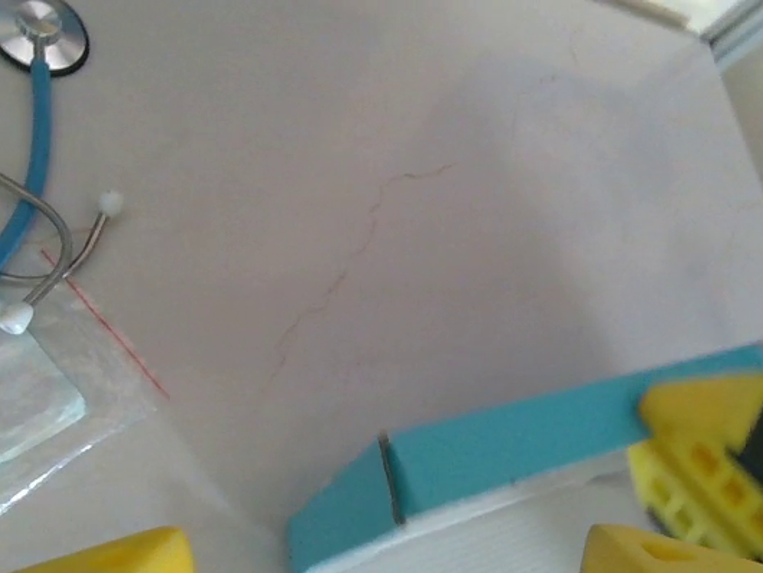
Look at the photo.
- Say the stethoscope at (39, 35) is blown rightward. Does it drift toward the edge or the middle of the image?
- the middle
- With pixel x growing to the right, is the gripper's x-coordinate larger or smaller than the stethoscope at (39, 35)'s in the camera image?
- larger
